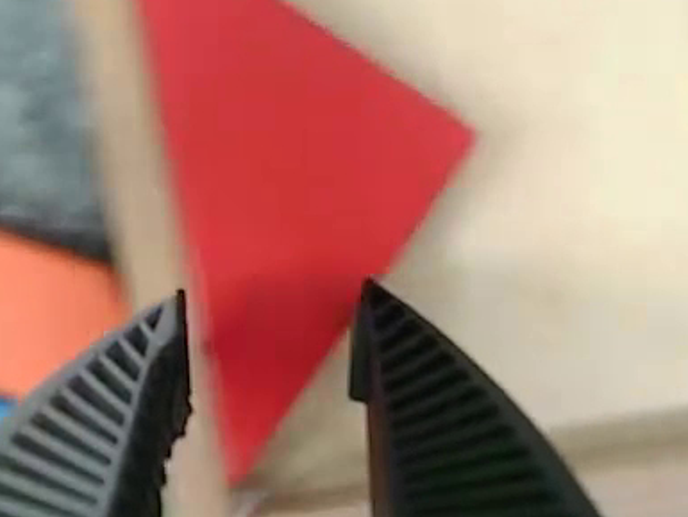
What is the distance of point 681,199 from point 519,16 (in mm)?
42

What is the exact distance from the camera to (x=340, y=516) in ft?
0.430

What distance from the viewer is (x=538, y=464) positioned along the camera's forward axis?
0.299ft

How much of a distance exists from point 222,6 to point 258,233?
0.121 ft

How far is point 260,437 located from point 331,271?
2.9cm

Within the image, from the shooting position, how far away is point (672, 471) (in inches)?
5.23

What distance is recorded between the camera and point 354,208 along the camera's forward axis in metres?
0.130

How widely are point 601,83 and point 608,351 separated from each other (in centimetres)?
4.6

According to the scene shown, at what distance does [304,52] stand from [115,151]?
0.114 ft

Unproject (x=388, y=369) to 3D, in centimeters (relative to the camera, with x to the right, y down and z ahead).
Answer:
(0.6, 1.4, 10.6)

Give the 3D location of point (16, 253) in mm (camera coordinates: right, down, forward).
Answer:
(-55, -1, 132)

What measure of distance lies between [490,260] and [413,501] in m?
0.065

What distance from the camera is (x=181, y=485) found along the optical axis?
0.129 metres

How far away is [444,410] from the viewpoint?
0.099m

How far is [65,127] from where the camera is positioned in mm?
138

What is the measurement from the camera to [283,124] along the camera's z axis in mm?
128

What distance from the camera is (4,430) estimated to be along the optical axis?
0.092 meters

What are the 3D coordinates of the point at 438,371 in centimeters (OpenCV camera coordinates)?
(1.2, 1.4, 10.6)
